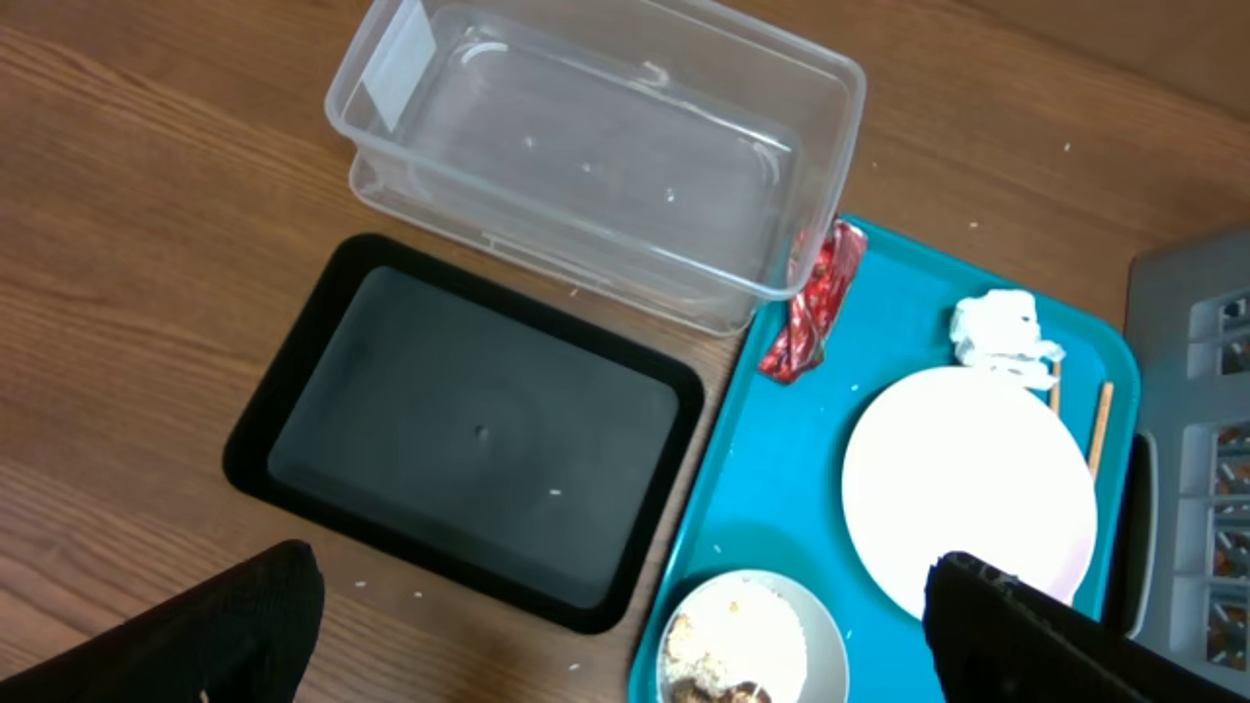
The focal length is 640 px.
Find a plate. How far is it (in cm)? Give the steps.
Location: (965, 471)
Opposite edges: (845, 501), (1088, 476)
Apparent size = √((1088 - 845)² + (501 - 476)²) = 244 px
Actual size ≈ 18.0 cm
Distance from the camera = focal length · actual size / apparent size = 640 · 18.0 / 244 = 47.2 cm
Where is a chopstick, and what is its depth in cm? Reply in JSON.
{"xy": [1108, 387], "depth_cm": 49.7}
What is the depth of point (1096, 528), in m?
0.446
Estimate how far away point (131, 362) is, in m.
0.426
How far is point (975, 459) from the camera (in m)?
0.471
